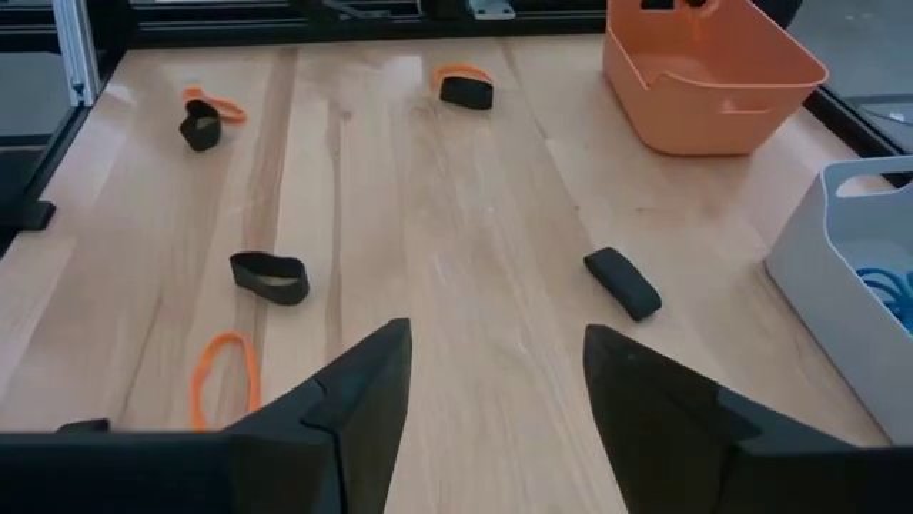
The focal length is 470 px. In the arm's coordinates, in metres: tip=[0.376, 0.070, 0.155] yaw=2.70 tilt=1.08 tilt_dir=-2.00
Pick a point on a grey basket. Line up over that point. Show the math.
Grey basket: at (848, 234)
Where the gripper would land: (487, 511)
Gap right in the picture ≈ 0.284 m
Gap up in the picture ≈ 0.192 m
Picture right, in the arm's axes = (cos(yaw), sin(yaw)) = (cos(2.70), sin(2.70)) = (-0.904, 0.427)
Picture up, in the arm's axes = (-sin(yaw), cos(yaw)) = (-0.427, -0.904)
Move = gap right × picture right + gap up × picture up = 0.284 × (-0.904, 0.427) + 0.192 × (-0.427, -0.904) = (-0.339, -0.052) m
Target = tip + move = (0.376, 0.070) + (-0.339, -0.052) = (0.037, 0.018) m
Length of the move = √((-0.339)² + (-0.052)²) = 0.343 m
Lined up before the move (within 0.02 m)? 0.343 ≥ 0.02, so no
